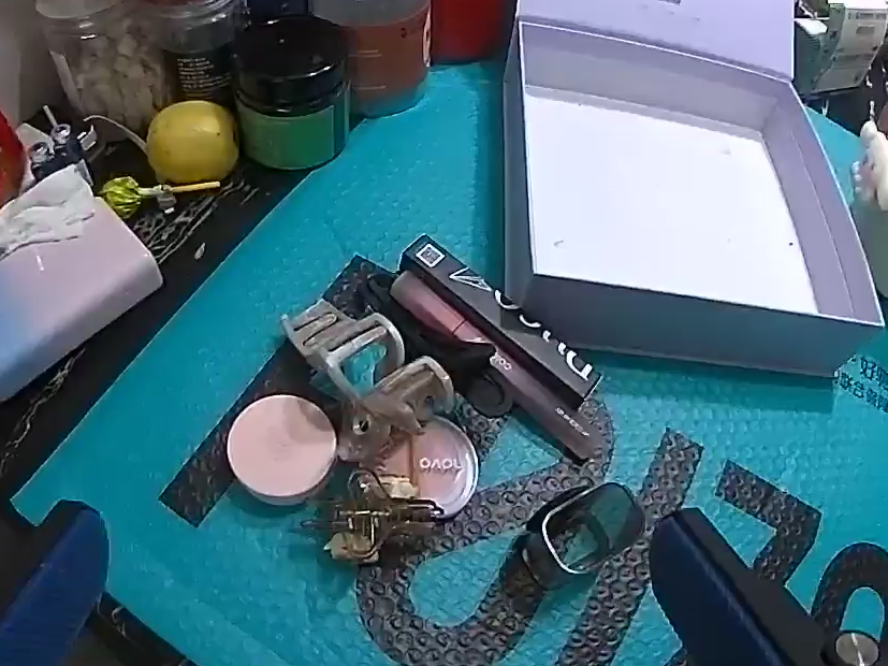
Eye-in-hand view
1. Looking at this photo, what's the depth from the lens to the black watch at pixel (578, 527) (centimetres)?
The depth is 29.5 centimetres.
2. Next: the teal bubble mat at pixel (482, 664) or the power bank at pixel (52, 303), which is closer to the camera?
It looks like the teal bubble mat is nearer.
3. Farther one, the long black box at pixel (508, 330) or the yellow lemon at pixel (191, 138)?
The yellow lemon sits farther back.
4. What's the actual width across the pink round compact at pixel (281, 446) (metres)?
That'd be about 0.050 metres.
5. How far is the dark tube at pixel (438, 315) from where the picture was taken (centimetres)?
It's roughly 33.0 centimetres from the lens.
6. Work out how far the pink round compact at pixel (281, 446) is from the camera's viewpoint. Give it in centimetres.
About 29.3 centimetres from the camera.
